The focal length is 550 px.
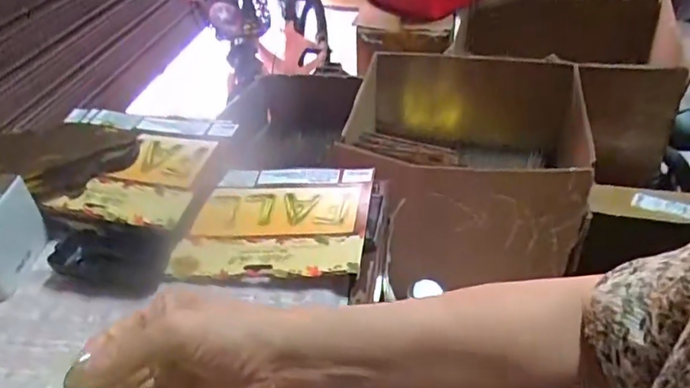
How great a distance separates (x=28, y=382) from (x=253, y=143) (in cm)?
114.6

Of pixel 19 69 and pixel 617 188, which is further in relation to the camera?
pixel 19 69

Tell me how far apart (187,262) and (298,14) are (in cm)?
162.7

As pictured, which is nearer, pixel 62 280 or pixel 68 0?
pixel 62 280

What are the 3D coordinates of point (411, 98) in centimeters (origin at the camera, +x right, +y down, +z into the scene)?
(17.4, -25.1, 145.4)

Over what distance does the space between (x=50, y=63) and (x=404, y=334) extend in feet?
5.437

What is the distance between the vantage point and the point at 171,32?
1527 millimetres

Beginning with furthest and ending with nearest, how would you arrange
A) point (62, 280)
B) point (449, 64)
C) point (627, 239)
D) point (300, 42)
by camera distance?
point (300, 42) > point (449, 64) > point (627, 239) > point (62, 280)

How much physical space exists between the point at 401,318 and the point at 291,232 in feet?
0.700

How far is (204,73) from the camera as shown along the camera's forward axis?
5.434 feet

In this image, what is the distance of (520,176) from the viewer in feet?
2.980

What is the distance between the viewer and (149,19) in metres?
1.488

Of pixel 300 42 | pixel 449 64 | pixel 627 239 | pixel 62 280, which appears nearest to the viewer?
pixel 62 280

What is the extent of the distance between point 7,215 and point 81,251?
0.074 m

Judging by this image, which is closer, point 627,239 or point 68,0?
point 627,239

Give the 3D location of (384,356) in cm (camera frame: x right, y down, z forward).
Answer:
(2.5, 10.1, 34.4)

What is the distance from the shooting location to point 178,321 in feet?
1.049

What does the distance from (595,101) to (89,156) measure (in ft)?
3.246

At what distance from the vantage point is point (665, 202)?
47.31 inches

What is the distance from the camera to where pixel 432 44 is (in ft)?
5.125

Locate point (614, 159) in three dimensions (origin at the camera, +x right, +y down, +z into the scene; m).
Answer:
(0.614, -0.079, 1.256)

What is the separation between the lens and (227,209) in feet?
1.907

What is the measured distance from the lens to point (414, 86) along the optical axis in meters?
1.411
